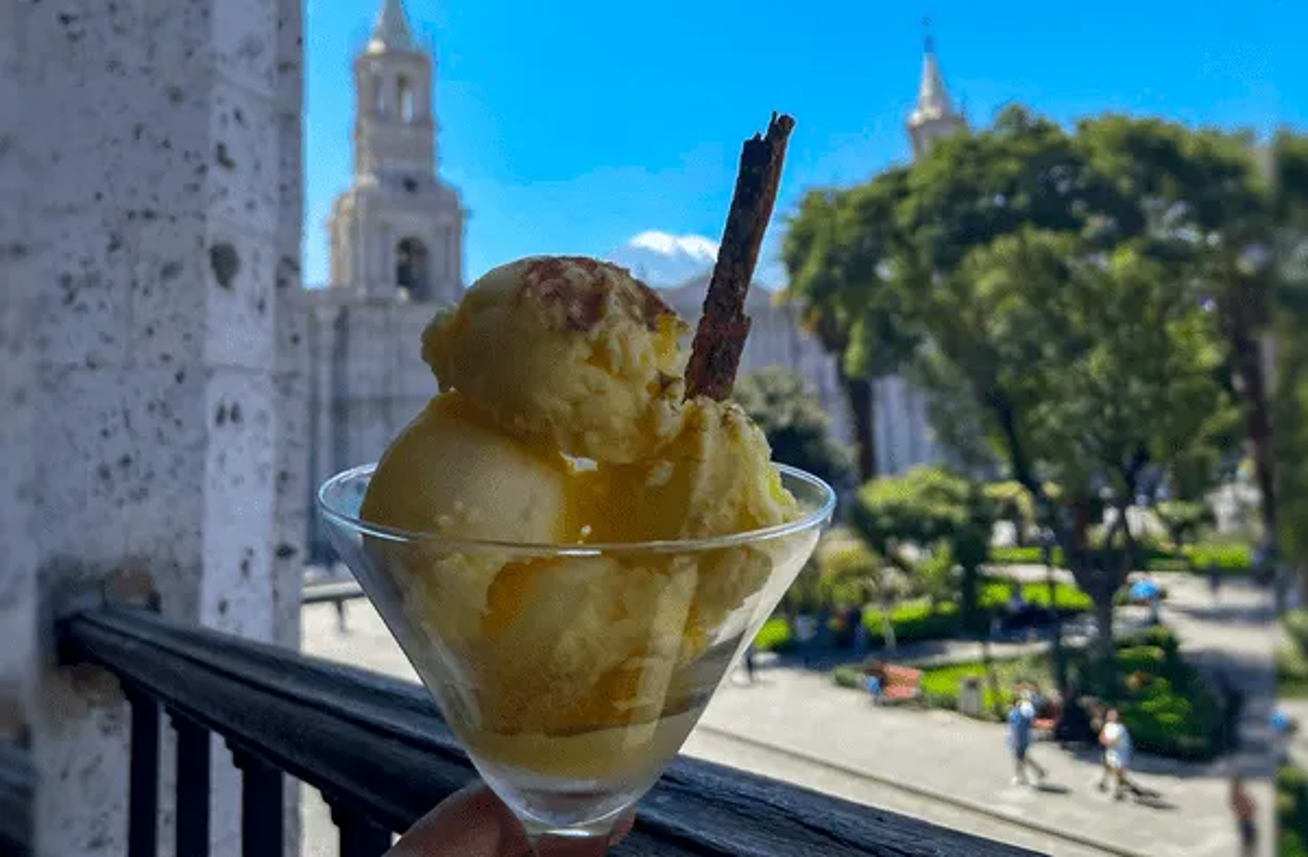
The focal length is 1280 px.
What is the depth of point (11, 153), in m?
0.362
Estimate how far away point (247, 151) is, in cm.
37.9
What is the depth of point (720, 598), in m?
0.270
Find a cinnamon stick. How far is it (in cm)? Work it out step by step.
Location: (737, 264)
Edges: (705, 393), (774, 114)
Apparent span = √((774 - 705)² + (393 - 114)²) = 287 px
True span ≈ 6.2 cm
Distance = focal length · true span / apparent span = 1280 · 6.2 / 287 = 27.7 cm
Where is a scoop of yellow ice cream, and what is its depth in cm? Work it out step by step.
Location: (565, 356)
Edges: (437, 317), (683, 395)
Apparent span = √((683 - 437)² + (395 - 317)²) = 258 px
True span ≈ 5.5 cm
Distance = focal length · true span / apparent span = 1280 · 5.5 / 258 = 27.3 cm
